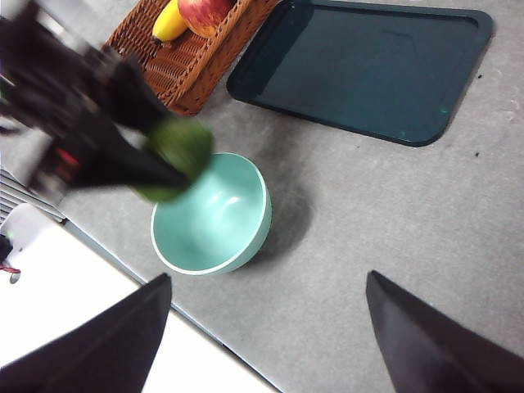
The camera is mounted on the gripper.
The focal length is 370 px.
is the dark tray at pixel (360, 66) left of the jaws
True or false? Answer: False
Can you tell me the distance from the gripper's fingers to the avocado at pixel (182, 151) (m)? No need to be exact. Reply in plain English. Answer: Distance from the fingertips to the avocado at pixel (182, 151): 0.16 m.
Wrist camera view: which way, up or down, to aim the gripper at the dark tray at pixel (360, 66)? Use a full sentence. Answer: In my own camera frame, to point at the dark tray at pixel (360, 66) I have to go up.
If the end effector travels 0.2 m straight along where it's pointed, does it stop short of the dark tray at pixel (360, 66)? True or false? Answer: True
